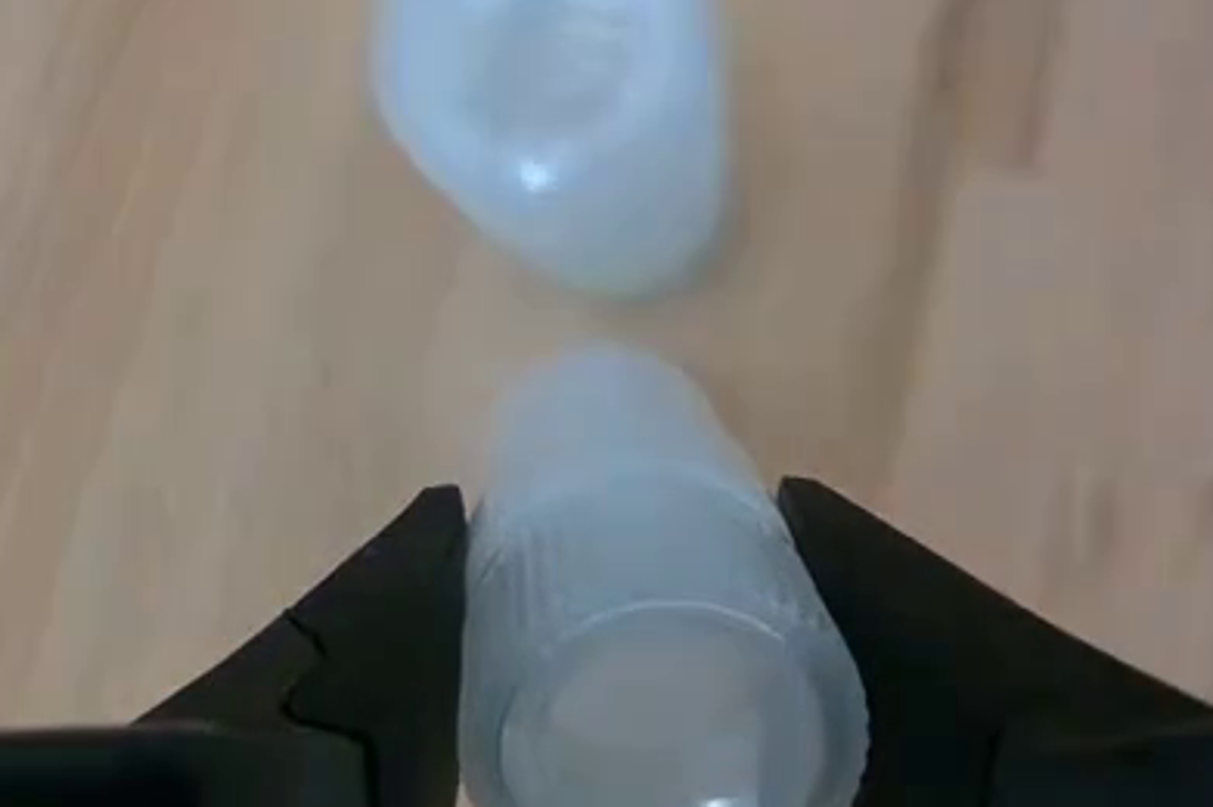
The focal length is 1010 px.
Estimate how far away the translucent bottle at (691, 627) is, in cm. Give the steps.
True size: about 2.8 cm
Endpoints: (469, 621), (835, 631)
Size in pixels = sqrt((835 - 469)^2 + (631 - 621)^2) = 366 px
Distance = focal length * true size / size in pixels = 1010 * 2.8 / 366 = 7.7 cm
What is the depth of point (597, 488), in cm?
8.7
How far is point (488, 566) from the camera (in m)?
0.087
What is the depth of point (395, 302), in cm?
15.0
